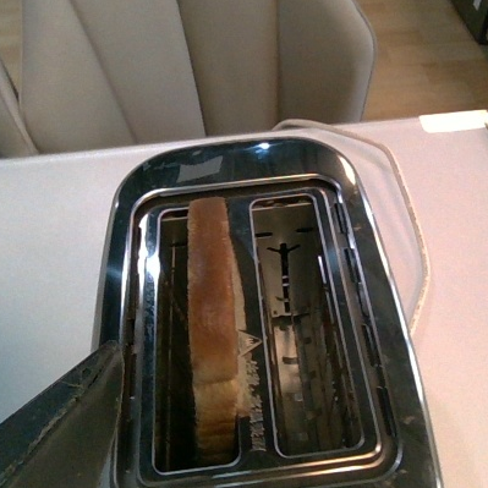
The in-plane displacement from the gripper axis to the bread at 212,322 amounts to 3.7cm left and 5.4cm down.
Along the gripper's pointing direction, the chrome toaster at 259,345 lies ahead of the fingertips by 10.2cm.
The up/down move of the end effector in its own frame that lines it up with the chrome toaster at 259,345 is 8.4cm down.
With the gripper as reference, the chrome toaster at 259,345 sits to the left.
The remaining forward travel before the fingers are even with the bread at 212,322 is 8.1cm.
